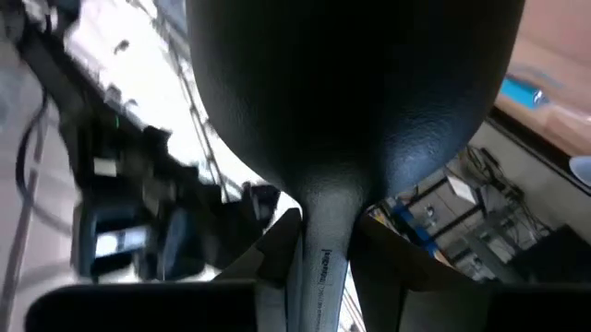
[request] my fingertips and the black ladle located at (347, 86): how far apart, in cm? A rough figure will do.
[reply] 6
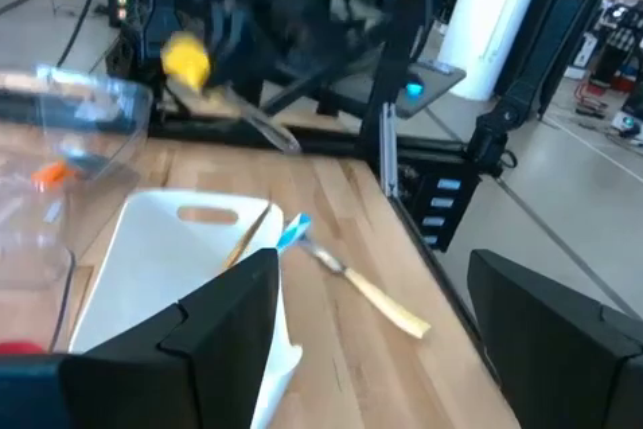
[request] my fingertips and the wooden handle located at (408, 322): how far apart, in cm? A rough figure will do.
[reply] 34
